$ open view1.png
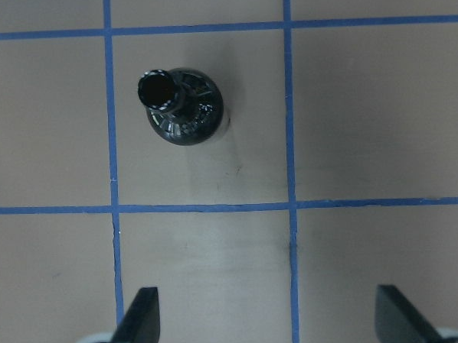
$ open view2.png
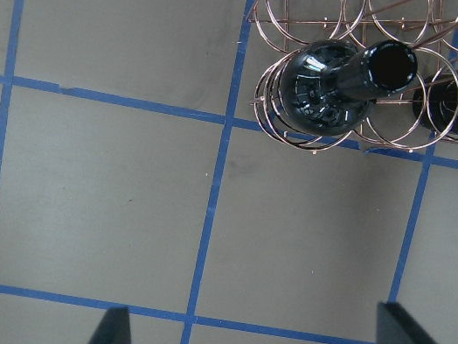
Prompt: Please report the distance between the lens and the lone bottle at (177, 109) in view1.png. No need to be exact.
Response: About 24cm

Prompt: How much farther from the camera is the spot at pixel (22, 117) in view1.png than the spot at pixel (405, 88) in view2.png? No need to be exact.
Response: 28cm

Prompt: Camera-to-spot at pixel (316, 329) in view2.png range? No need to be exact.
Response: About 50cm

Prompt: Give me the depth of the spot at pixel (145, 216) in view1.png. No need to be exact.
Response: About 49cm

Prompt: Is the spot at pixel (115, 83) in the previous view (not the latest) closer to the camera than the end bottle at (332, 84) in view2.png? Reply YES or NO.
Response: NO

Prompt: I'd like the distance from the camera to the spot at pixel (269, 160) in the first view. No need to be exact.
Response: About 47cm

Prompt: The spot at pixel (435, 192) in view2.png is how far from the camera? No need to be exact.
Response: About 48cm

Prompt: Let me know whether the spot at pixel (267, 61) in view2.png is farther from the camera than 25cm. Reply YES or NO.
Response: YES

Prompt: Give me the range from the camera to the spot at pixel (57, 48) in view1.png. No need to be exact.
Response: About 48cm

